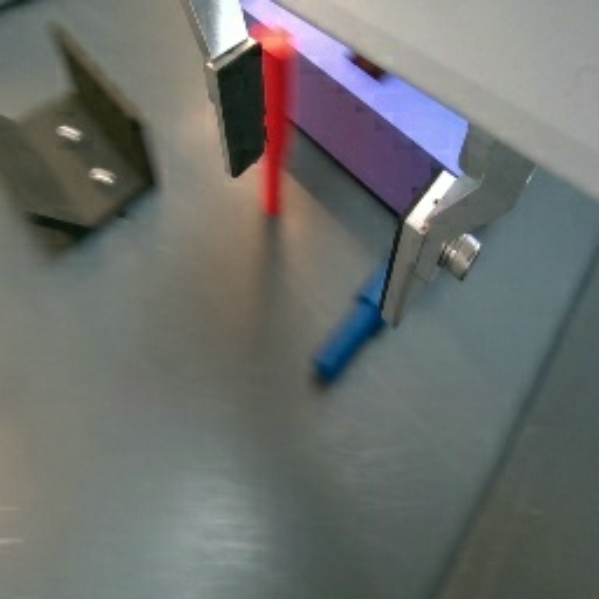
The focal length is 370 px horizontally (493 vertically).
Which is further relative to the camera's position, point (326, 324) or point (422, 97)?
point (422, 97)

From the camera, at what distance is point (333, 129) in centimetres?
29.3

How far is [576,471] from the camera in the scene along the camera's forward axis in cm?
17.9

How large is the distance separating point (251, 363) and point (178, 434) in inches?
2.05

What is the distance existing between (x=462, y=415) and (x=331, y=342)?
3.44 inches

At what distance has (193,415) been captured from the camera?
21.2cm

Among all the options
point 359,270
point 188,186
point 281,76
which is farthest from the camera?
point 188,186

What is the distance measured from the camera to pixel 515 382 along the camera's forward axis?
0.233 meters

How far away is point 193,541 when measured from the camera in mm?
185

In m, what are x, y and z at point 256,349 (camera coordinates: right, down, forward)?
(-0.023, 0.024, 0.232)

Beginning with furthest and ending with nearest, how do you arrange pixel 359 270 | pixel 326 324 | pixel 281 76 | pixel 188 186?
pixel 188 186, pixel 359 270, pixel 326 324, pixel 281 76

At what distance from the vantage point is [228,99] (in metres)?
0.159

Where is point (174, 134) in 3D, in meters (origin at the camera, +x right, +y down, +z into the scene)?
(-0.102, -0.106, 0.313)

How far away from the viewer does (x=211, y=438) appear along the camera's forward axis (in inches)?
8.17

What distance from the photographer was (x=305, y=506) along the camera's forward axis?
19.5 cm

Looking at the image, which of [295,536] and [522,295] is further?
[522,295]

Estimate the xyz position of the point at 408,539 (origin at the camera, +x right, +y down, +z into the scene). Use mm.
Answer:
(61, 95, 191)

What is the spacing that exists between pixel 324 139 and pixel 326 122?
12 millimetres

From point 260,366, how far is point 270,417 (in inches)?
1.01

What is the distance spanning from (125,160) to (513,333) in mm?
304

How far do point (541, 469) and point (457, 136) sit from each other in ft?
0.530

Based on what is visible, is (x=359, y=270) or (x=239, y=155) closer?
(x=239, y=155)

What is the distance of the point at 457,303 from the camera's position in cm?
25.7
